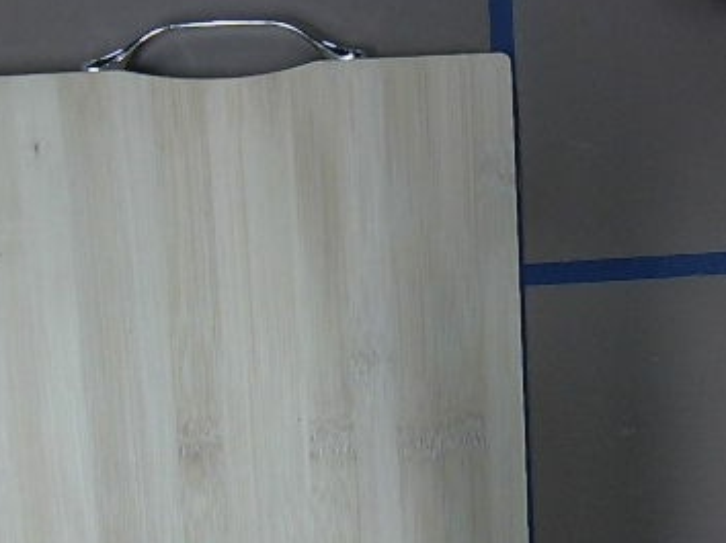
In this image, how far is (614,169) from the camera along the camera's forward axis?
1.330 feet

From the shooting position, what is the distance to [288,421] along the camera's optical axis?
41.9 centimetres

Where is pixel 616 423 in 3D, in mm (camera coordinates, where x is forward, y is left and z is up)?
(418, -113, -68)

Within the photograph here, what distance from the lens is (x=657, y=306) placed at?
0.411m

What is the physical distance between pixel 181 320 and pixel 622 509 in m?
0.214

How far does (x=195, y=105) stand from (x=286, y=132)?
0.039 meters

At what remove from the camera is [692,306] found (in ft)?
1.344

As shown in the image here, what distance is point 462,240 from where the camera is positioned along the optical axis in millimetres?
407

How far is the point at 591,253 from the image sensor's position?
411mm

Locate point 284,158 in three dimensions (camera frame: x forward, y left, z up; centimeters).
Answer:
(40.8, 3.3, 4.8)

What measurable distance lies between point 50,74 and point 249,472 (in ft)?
0.623

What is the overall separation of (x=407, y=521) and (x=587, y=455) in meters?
0.086

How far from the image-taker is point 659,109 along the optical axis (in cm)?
40.1

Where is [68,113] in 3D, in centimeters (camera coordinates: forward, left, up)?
(41.0, 12.4, 6.6)

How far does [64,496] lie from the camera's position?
1.407ft

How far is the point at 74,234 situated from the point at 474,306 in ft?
0.572

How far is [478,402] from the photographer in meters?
0.415

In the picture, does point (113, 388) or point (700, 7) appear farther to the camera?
point (113, 388)

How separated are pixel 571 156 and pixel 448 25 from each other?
0.251 ft
